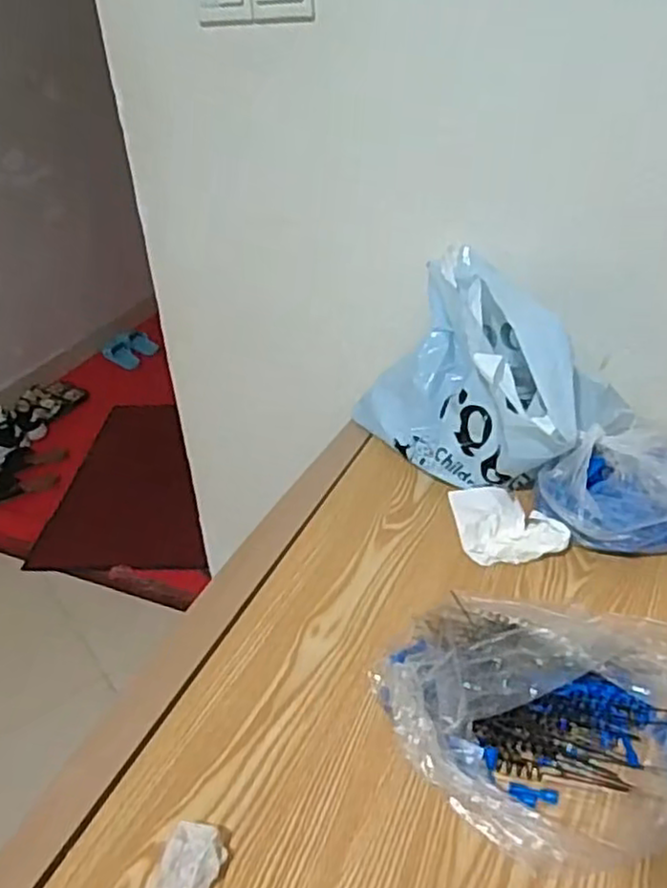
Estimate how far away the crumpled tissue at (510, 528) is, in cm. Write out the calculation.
Edge pixels: (456, 529), (568, 529)
Actual span ≈ 12.5 cm
Span in pixels = 568 - 456 = 112 px
Focal length ≈ 700 px
Depth = focal length × actual span / span in pixels = 700 × 12.5 / 112 = 78.1 cm
